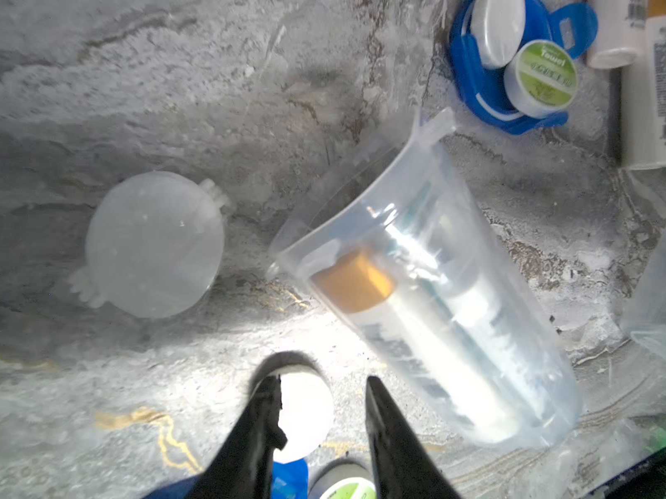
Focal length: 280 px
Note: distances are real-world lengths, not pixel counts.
the point at (617, 482) → the point at (32, 387) length = 420mm
measured distance the point at (73, 459) to the point at (187, 66) = 175mm
additional distance the point at (617, 482) beyond the point at (32, 387) = 142mm
camera-to-point at (295, 52) distance = 141mm
